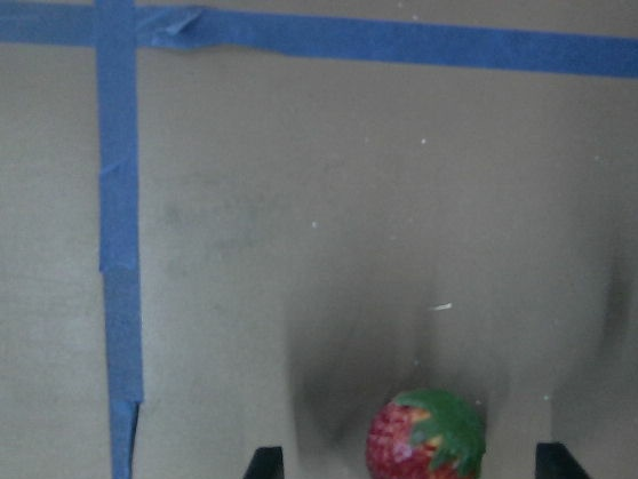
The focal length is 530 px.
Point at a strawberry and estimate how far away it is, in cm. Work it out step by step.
Position in the image: (425, 445)
Edges: (366, 451), (484, 451)
Size in the image = 484 - 366 = 118 px
Real size ~ 3.1 cm
Distance = focal length * real size / size in the image = 530 * 3.1 / 118 = 13.9 cm
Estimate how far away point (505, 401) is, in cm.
16.0
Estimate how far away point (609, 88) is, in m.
0.143
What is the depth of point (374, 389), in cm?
15.8
